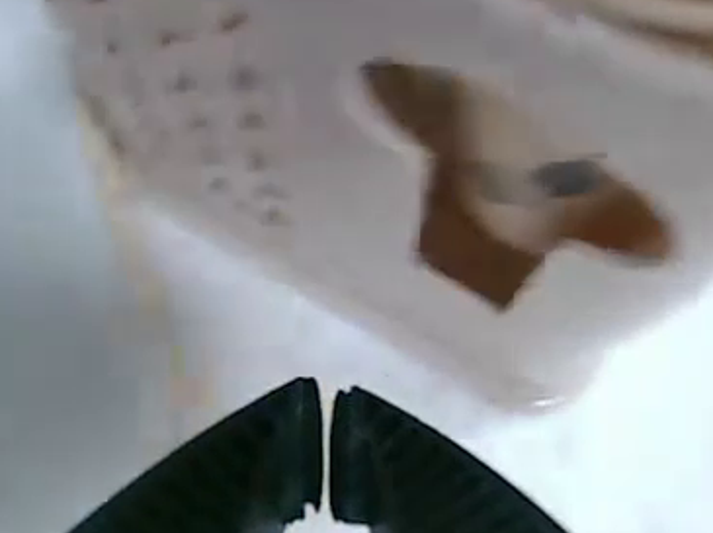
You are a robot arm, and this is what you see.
Please compute the straight-line distance between the basket wall @ (321, 108) and point (483, 182).
=> approx. 3.0 centimetres
How far away does point (167, 188) sit from the point where this was shot?
=> approx. 23.8 centimetres
Compare the depth of point (483, 182) and point (209, 301); which is closer to the camera?
=> point (483, 182)
closer one? the basket wall @ (321, 108) / point (165, 274)
=> the basket wall @ (321, 108)
does the camera sit more than 9.4 centimetres from point (59, 526)
Answer yes or no.
=> yes
